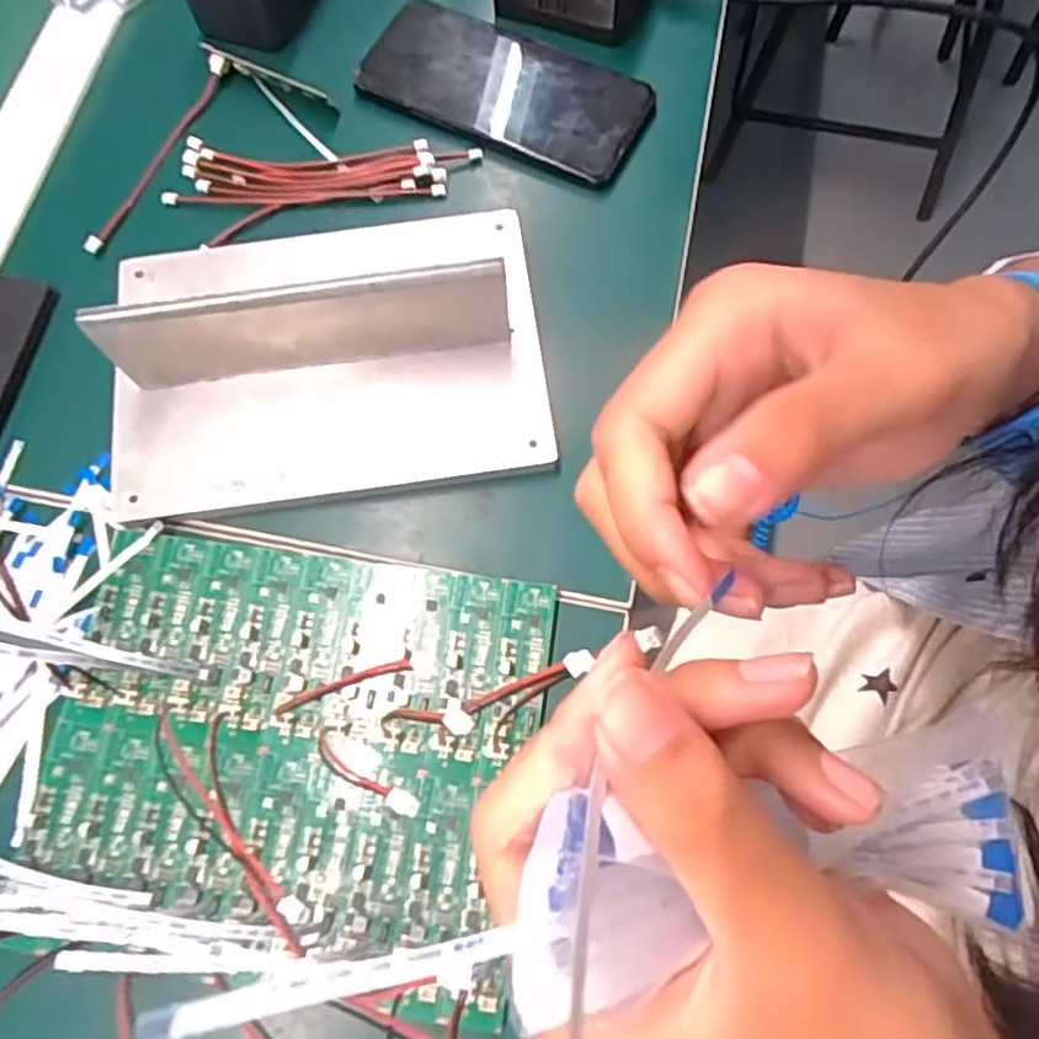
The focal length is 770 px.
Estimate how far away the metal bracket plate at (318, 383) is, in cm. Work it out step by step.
Endpoints: (112, 395), (538, 335)
Real size ≈ 19.3 cm
Apparent size = √((538 − 112)² + (395 − 335)²) = 430 px
Depth = focal length × real size / apparent size = 770 × 19.3 / 430 = 34.6 cm
